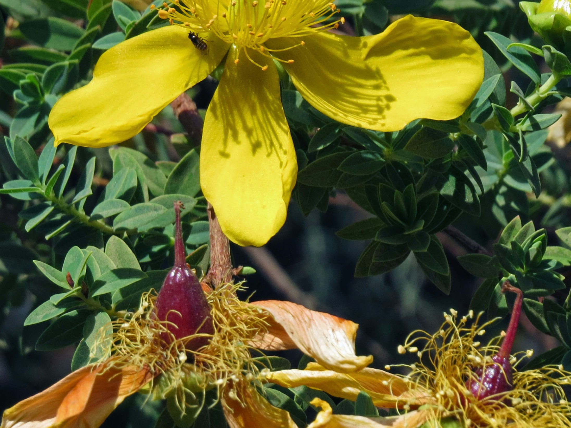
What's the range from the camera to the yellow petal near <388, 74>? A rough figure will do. 18 cm.
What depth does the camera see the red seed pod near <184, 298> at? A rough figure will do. 16 cm.
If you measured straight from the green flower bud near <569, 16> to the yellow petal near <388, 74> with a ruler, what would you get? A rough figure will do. 3 cm.
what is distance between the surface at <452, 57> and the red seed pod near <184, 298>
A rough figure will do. 5 cm.
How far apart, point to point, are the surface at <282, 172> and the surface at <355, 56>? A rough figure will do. 2 cm.
